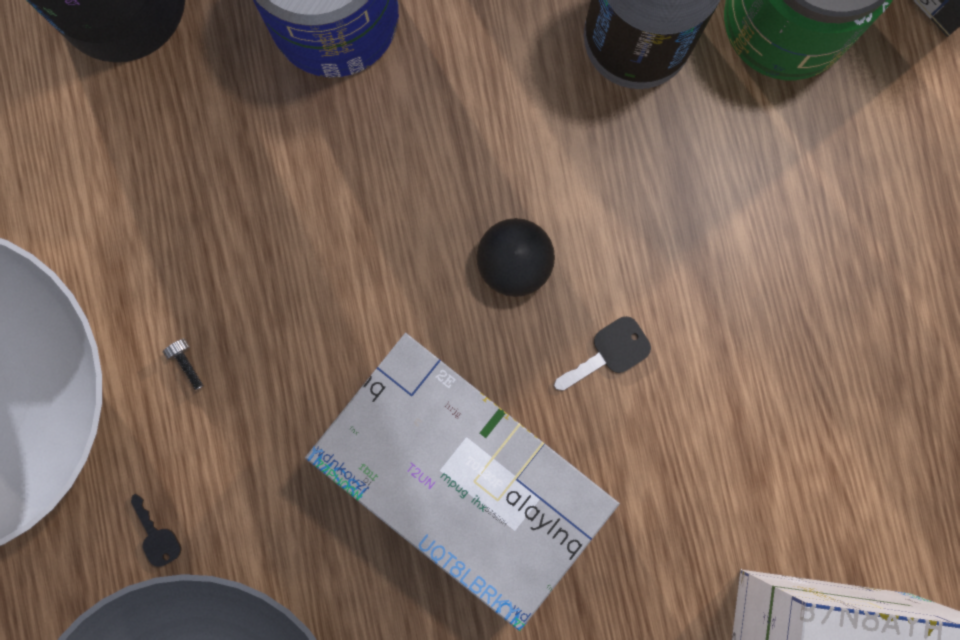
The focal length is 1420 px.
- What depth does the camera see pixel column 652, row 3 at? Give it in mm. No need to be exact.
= 665
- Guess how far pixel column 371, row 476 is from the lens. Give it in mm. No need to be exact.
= 713
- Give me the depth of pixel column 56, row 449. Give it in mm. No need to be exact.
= 769
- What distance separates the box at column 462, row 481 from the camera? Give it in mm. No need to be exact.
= 713
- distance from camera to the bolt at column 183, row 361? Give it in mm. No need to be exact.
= 779
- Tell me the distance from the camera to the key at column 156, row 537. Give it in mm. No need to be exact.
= 777
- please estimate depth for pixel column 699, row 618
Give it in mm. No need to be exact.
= 777
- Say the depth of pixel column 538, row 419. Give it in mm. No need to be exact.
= 786
